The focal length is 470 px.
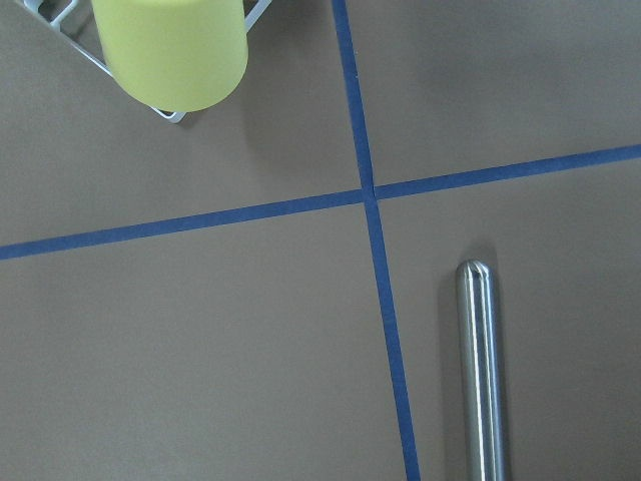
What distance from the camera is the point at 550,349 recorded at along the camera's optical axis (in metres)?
0.336

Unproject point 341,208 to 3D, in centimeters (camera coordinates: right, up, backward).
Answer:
(1.4, 2.5, -33.4)

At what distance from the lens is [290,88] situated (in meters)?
0.331

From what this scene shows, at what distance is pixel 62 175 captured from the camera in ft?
1.091

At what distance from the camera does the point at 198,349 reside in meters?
0.337

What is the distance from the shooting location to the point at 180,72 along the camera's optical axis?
21.6 centimetres

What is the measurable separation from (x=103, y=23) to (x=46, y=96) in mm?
168

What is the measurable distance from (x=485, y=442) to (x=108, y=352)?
0.911ft

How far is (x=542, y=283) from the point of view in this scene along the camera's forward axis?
1.099ft

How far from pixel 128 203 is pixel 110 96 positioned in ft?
0.253

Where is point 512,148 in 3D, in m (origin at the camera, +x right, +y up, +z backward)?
(0.136, 0.067, -0.332)

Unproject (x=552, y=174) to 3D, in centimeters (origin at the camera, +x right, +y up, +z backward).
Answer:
(16.5, 4.9, -33.3)

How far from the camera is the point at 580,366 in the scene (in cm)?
33.7

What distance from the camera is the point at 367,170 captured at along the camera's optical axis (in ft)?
1.091

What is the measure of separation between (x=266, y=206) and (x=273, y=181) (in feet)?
0.061

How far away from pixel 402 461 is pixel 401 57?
0.291 m

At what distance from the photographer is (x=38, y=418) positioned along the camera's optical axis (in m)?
0.338

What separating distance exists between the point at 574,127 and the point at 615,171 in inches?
1.71
